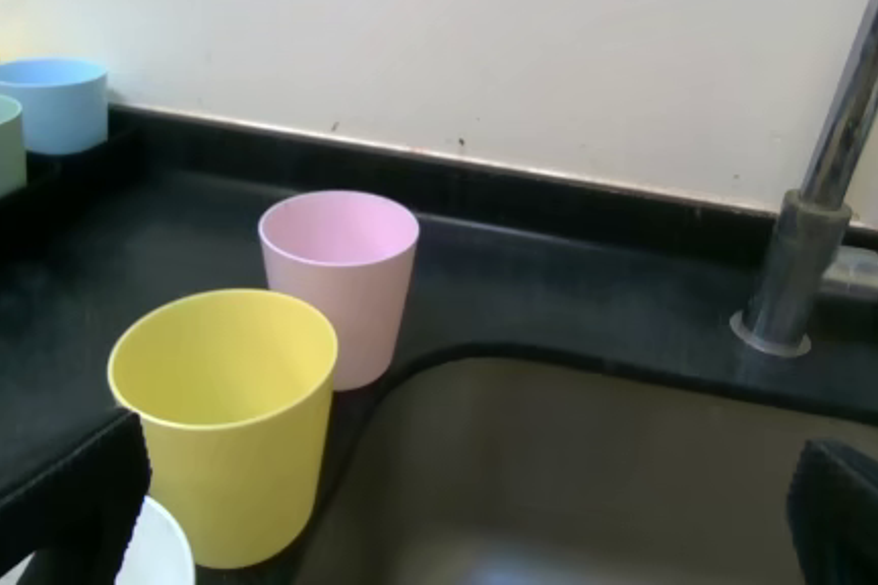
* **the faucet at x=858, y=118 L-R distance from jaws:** 202 millimeters right
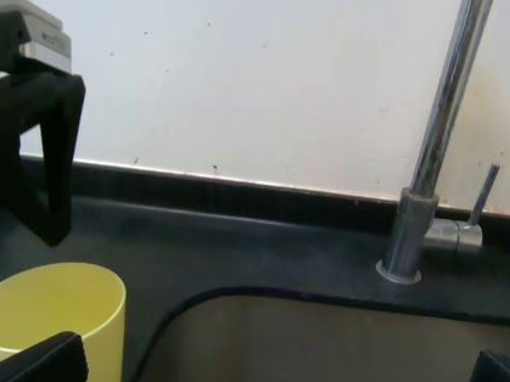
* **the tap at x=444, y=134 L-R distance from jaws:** 147 millimeters right
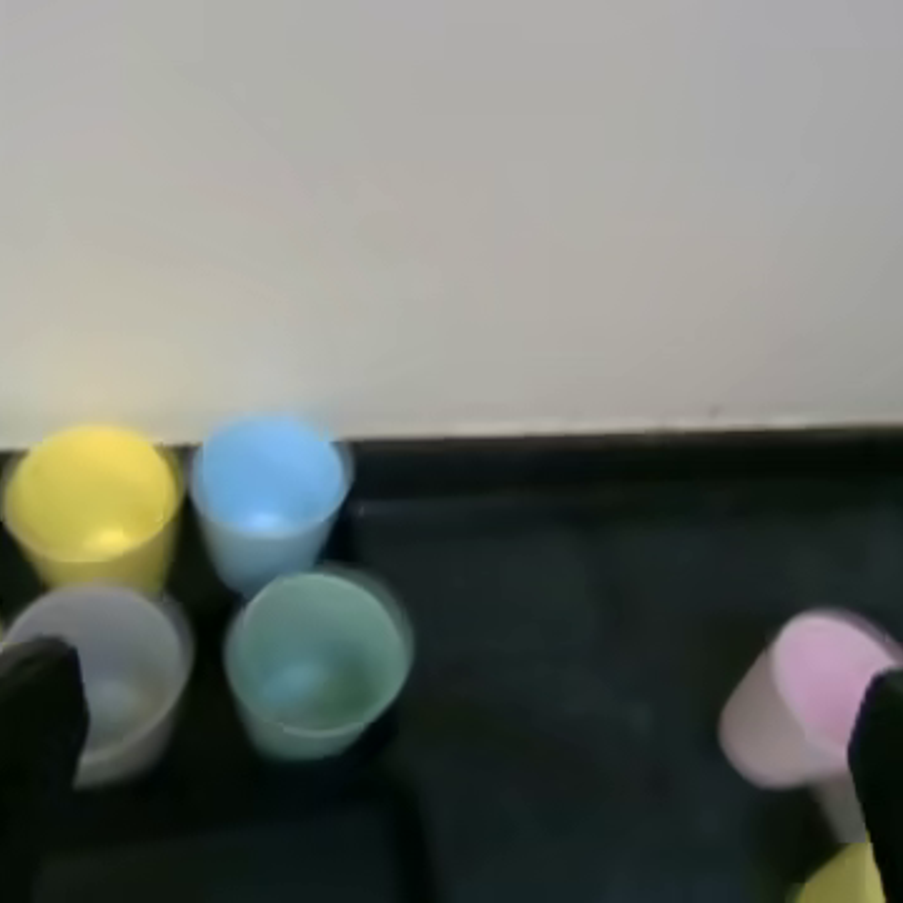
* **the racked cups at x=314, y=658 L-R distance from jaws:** 68 millimeters left
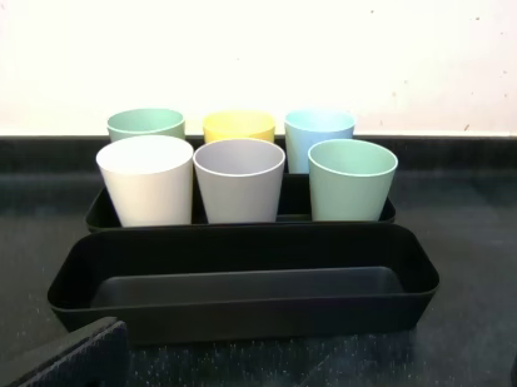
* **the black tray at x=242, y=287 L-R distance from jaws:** 59 millimeters left
